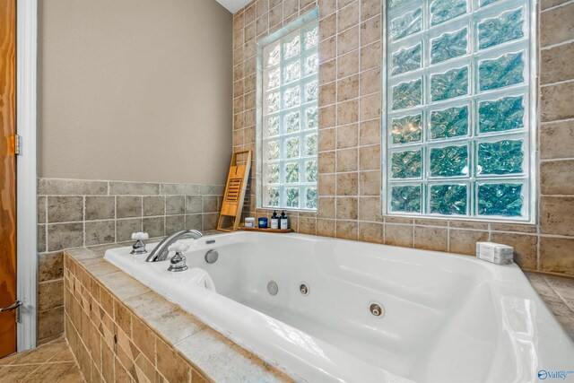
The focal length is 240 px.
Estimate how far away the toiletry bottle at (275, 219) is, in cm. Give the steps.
Edge pixels: (275, 210), (274, 229)
Actual size ≈ 14.5 cm
Size in pixels = √((275 − 274)² + (229 − 210)²) = 19 px
Depth = focal length × actual size / size in pixels = 240 × 14.5 / 19 = 183.2 cm
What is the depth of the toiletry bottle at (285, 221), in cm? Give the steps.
Edge pixels: (283, 210), (284, 229)
Actual size ≈ 14.6 cm
Size in pixels = √((284 − 283)² + (229 − 210)²) = 19 px
Depth = focal length × actual size / size in pixels = 240 × 14.6 / 19 = 184.4 cm
